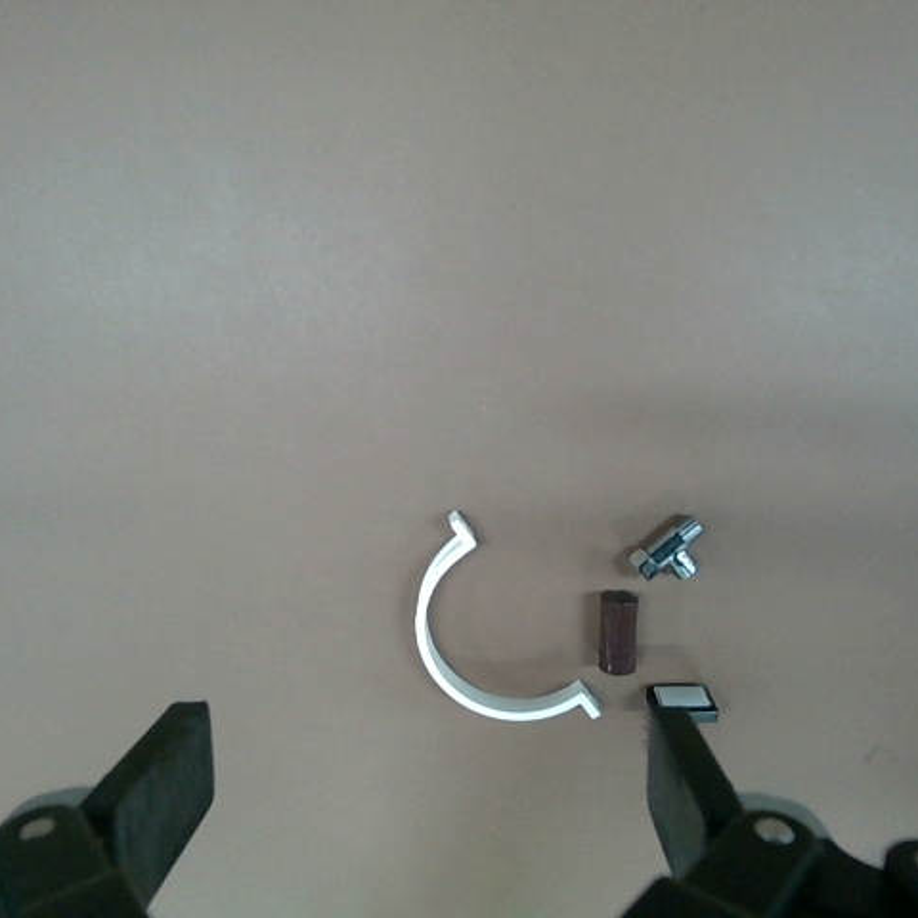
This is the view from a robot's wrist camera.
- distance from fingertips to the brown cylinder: 16.9 inches
